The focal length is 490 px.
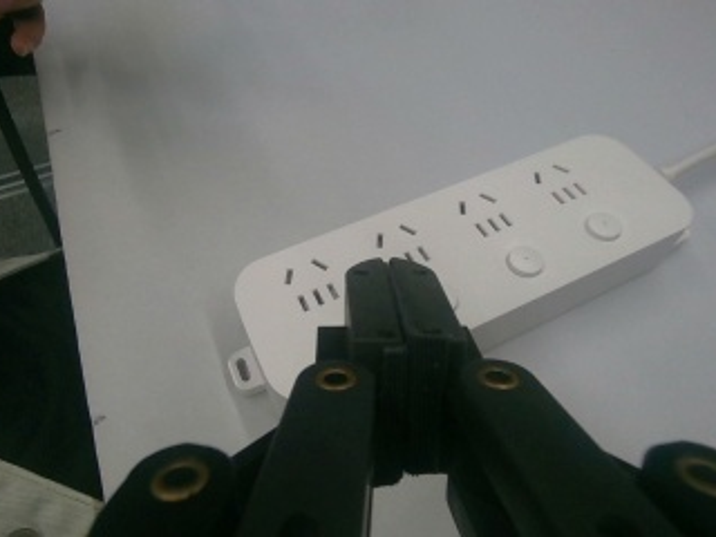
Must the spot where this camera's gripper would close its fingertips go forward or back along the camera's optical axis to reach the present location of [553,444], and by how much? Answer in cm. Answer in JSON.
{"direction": "back", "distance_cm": 5.6}

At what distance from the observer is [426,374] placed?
0.242 feet

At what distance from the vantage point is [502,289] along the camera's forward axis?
19.9 centimetres

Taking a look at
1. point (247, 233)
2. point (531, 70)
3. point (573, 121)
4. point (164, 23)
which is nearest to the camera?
point (247, 233)

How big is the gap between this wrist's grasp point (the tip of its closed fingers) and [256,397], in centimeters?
11.2

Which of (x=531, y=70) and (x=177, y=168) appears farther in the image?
(x=531, y=70)

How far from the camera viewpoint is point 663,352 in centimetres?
22.0

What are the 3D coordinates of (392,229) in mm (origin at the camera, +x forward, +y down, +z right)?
(216, -17, 15)

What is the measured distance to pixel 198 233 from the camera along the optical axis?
0.824 feet

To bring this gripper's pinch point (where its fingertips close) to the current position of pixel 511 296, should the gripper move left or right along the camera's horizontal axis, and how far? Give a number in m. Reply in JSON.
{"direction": "right", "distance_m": 0.058}

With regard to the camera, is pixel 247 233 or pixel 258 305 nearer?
pixel 258 305

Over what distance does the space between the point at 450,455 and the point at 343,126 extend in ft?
0.840

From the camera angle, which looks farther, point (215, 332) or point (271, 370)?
point (215, 332)

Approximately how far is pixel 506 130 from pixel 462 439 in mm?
265

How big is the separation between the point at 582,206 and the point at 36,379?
0.907ft

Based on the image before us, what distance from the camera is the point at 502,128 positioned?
30.2cm

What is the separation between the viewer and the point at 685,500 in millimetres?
52

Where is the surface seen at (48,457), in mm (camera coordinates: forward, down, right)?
(211, 85, -140)

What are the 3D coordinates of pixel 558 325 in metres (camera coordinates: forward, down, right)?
(0.227, 0.026, 0.091)

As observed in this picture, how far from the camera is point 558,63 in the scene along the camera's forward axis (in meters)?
0.339

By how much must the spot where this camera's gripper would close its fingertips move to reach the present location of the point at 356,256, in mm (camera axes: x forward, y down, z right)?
(94, -12, -4)

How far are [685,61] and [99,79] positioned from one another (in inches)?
15.78

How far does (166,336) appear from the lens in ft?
0.712

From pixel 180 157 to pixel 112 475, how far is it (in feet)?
0.579

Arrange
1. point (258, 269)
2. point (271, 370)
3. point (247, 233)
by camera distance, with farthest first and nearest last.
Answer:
point (247, 233) > point (258, 269) > point (271, 370)

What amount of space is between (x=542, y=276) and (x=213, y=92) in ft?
0.782

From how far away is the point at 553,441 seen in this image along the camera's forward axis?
2.26 inches
